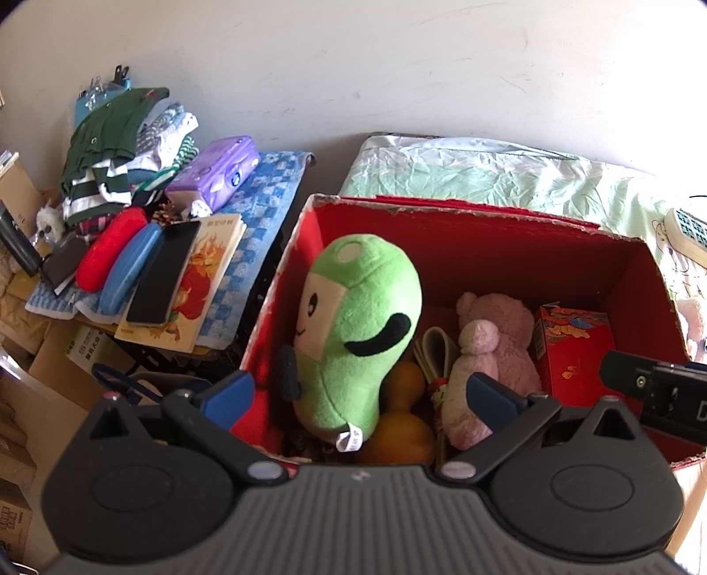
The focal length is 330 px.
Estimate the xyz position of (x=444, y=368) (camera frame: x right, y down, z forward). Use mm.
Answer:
(64, 58, 253)

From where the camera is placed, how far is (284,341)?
0.692 feet

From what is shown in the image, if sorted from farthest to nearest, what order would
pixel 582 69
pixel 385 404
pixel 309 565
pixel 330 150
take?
pixel 330 150 → pixel 582 69 → pixel 385 404 → pixel 309 565

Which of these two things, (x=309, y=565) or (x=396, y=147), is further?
(x=396, y=147)

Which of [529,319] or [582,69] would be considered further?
[582,69]

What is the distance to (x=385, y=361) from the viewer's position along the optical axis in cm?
18.5

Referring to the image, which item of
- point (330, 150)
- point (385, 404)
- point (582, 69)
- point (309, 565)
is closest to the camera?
point (309, 565)

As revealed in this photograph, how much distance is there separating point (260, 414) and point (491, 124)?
60.8cm

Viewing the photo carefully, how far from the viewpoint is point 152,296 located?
36.7 centimetres

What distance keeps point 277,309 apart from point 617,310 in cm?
30.2

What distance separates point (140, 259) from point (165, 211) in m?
0.120

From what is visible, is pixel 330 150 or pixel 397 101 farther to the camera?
pixel 330 150

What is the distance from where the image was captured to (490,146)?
529 millimetres

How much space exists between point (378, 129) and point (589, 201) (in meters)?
0.416

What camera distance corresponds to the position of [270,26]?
43.7cm

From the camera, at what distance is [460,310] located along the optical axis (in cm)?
28.0

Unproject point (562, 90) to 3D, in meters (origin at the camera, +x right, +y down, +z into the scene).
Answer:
(0.362, -0.372, 0.430)

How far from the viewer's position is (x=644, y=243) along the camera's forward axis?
205mm

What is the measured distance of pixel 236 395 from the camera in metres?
0.115

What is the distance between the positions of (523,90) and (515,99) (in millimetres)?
26

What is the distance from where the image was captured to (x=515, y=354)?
233mm

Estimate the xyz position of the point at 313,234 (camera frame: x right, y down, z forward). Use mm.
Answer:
(-39, -48, 256)

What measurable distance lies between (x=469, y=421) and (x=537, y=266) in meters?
0.157
